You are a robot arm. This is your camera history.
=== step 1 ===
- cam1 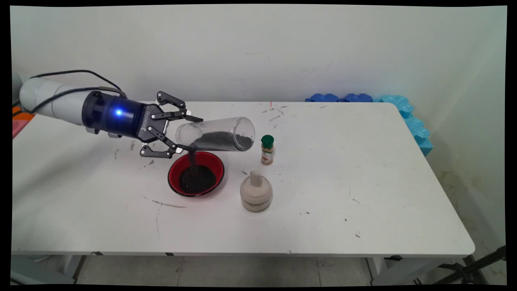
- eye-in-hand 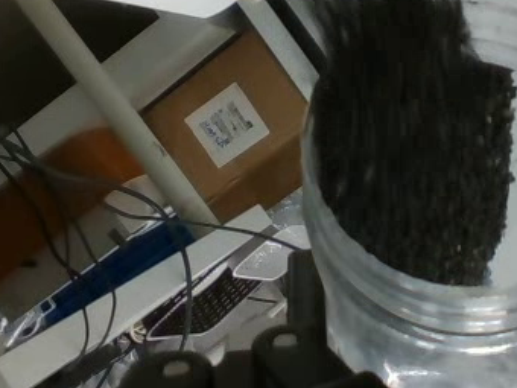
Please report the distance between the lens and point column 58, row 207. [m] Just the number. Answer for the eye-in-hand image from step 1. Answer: 1.34
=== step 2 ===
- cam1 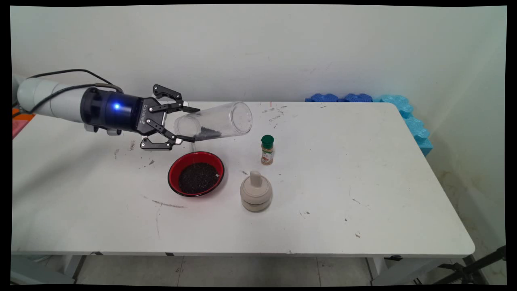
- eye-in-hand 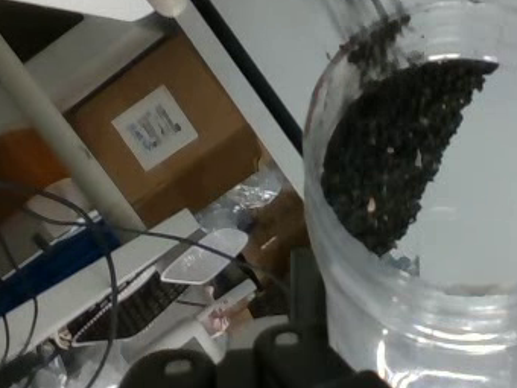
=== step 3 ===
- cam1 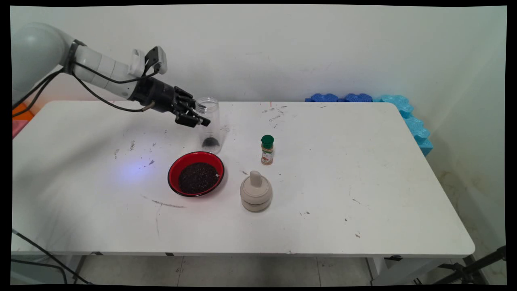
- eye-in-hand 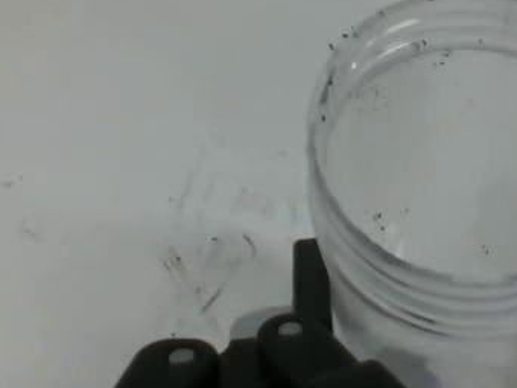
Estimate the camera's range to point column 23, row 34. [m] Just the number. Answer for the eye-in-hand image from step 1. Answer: 1.44
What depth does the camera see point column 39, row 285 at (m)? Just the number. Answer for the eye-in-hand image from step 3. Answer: 0.35
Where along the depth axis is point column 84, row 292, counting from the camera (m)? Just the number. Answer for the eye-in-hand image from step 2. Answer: 0.99
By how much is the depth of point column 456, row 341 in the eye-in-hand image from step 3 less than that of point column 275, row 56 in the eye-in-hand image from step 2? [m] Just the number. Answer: 1.03
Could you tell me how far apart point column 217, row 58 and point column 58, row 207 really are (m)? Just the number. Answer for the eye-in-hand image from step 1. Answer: 0.32
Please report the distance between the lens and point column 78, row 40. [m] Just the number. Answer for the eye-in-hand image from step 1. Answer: 1.26
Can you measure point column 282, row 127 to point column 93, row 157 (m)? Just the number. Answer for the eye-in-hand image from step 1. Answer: 0.28
